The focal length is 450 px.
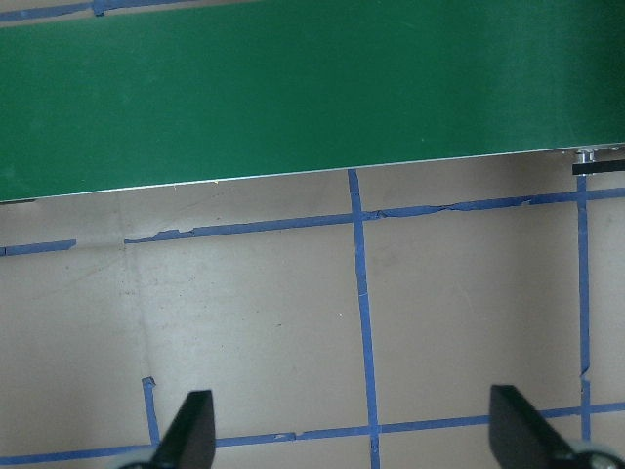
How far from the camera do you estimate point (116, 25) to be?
394 mm

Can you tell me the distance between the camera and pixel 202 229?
0.484 m

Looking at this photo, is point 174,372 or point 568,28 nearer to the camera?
point 568,28

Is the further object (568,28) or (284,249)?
(284,249)

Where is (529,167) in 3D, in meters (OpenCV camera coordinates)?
(0.225, -0.070, 0.477)

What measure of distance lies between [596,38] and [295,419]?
48.1 cm

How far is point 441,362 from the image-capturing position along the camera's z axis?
0.502 m

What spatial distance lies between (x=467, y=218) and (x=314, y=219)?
0.534 ft

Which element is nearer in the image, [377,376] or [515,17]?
[515,17]

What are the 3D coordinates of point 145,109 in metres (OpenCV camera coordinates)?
(-0.151, -0.110, 0.400)

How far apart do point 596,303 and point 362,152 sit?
0.318 m

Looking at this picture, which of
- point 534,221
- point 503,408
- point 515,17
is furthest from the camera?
point 534,221

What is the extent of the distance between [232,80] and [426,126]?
17.5 centimetres

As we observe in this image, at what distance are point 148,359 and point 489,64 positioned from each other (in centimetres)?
45.6

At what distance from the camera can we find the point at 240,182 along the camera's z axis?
479 millimetres

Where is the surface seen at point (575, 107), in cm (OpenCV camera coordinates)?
(22.9, -11.1, 39.9)

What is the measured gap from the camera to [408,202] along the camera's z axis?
481mm

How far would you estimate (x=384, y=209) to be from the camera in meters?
0.482

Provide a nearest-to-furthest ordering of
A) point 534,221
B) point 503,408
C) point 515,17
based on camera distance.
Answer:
point 503,408 < point 515,17 < point 534,221

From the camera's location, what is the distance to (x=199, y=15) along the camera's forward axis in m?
0.392

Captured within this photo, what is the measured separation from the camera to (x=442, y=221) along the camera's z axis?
19.04 inches

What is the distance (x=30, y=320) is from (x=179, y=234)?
0.633 feet

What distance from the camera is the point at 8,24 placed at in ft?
1.511
